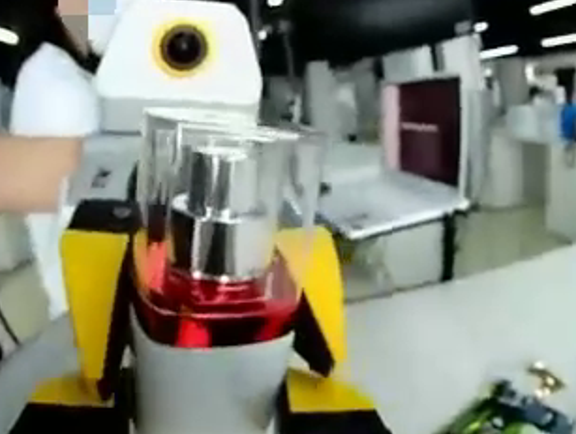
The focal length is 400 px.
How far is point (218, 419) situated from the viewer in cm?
8.5

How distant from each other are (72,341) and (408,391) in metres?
0.370

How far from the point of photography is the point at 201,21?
0.155m

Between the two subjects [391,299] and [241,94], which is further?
[391,299]

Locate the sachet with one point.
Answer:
(511,425)

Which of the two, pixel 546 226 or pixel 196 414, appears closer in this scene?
pixel 196 414

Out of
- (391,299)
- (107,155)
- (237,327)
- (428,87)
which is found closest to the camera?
(237,327)

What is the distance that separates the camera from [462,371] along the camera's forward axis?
450mm

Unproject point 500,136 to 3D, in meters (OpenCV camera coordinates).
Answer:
(2.034, -0.697, 3.322)

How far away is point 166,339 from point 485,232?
11.054ft

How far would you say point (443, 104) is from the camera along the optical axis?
28.42 inches

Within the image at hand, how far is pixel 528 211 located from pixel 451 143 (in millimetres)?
3258

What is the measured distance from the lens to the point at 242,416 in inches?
3.47

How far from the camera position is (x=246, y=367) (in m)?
0.084

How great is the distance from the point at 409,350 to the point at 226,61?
0.477 m

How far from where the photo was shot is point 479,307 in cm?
59.9

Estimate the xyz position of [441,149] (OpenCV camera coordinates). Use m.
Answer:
(0.313, -0.127, 0.749)

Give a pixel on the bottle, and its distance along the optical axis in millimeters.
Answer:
(205, 356), 80 millimeters

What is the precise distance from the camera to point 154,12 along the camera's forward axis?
0.151m
